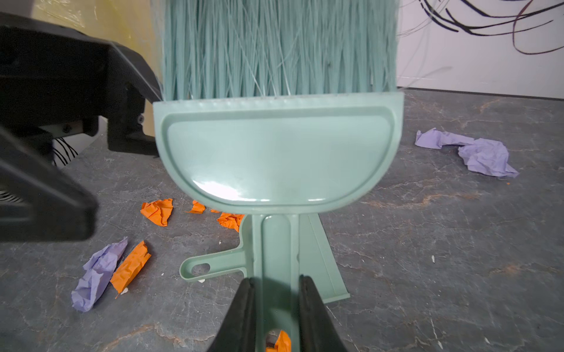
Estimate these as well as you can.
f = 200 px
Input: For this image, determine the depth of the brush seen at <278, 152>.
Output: 92 millimeters
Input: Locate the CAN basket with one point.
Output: Not found
